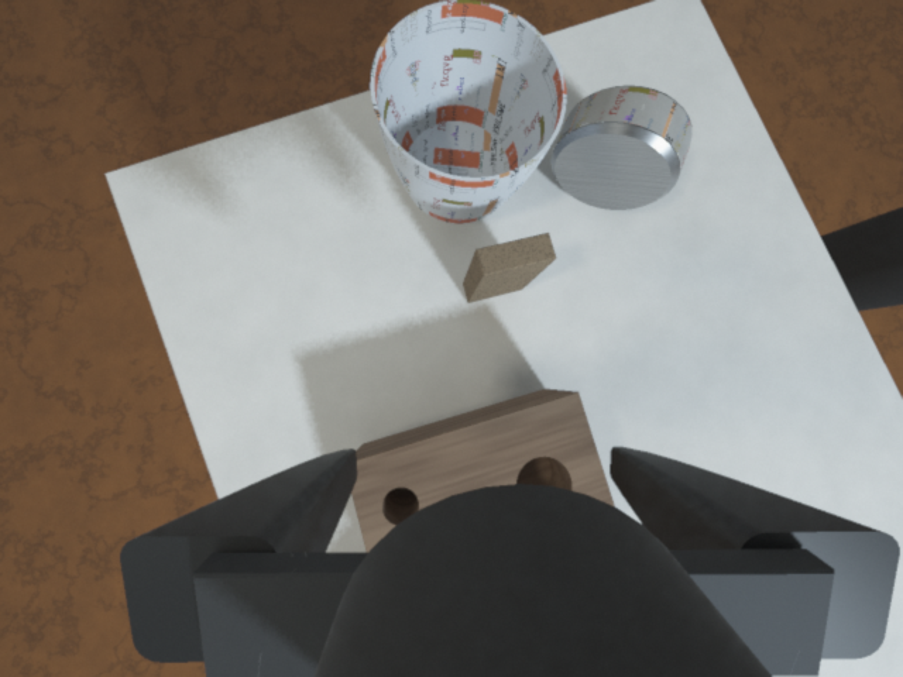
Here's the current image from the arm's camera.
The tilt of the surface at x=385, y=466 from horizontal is 0 degrees.
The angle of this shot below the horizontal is 83 degrees.
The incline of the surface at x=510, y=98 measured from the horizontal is 80 degrees.
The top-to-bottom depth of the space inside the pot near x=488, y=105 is 8.1 centimetres.
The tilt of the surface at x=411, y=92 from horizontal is 81 degrees.
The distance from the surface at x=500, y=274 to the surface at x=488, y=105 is 15.3 centimetres.
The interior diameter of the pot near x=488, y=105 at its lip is 10.8 centimetres.
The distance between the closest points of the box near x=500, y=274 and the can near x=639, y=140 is 7.3 centimetres.
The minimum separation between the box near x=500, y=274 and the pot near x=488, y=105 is 3.4 centimetres.
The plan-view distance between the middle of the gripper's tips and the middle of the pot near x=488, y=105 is 19.4 centimetres.
